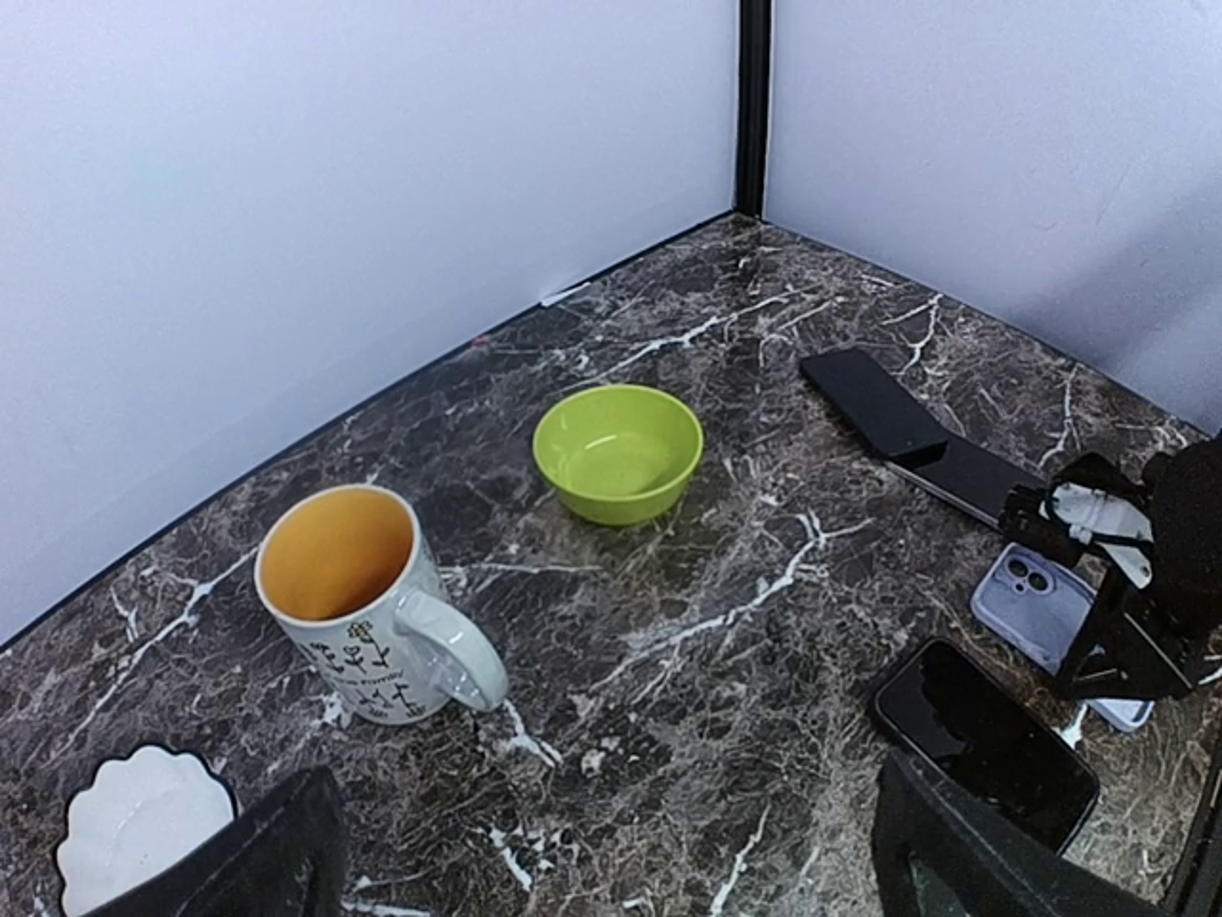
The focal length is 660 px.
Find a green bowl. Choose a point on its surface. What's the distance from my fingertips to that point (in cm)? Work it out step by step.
Where the fingertips would meet: at (611, 809), depth ≈ 9.2 cm
Green bowl: at (617, 447), depth ≈ 48.5 cm
Ahead = object depth − fingertip depth = 48.5 − 9.2 = 39.3 cm
Right of the fingertips ≈ 1.4 cm
Down from the fingertips ≈ -6.5 cm
Straight-line distance = √(ahead² + right² + down²) = √(39.3² + 1.4² + (-6.5)²) = 39.9 cm
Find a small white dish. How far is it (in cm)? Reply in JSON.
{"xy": [155, 803], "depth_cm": 29.6}
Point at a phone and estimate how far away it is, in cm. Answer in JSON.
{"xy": [940, 705], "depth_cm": 32.0}
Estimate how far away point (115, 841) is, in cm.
27.6
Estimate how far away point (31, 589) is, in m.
0.413
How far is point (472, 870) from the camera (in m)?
0.290
